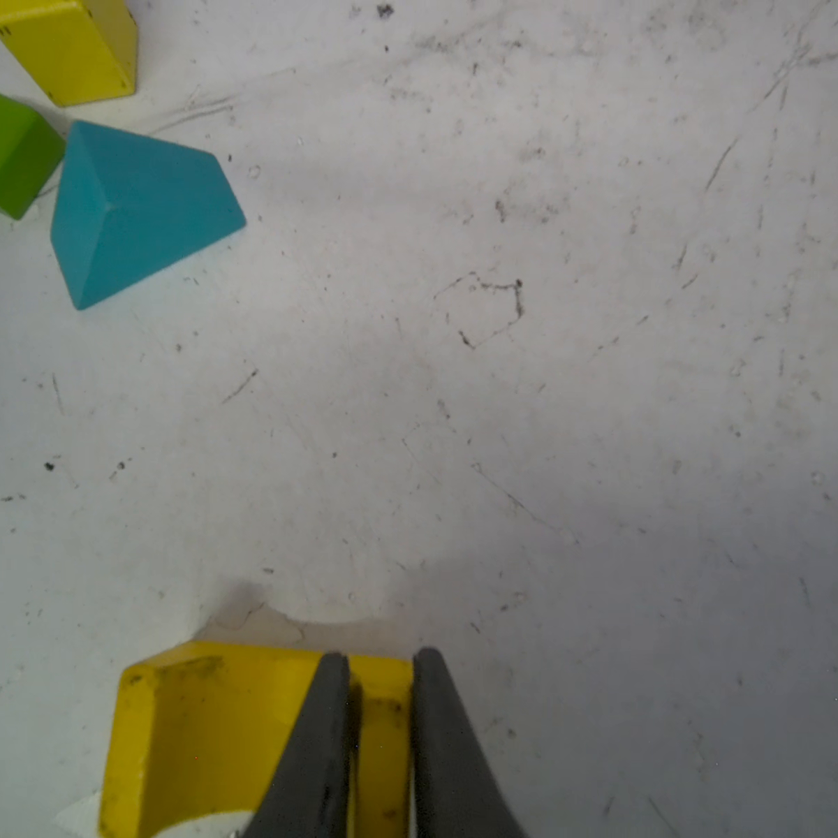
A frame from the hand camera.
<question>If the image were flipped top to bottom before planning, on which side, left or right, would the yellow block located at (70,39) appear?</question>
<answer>Left</answer>
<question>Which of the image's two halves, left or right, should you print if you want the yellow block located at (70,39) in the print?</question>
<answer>Left</answer>
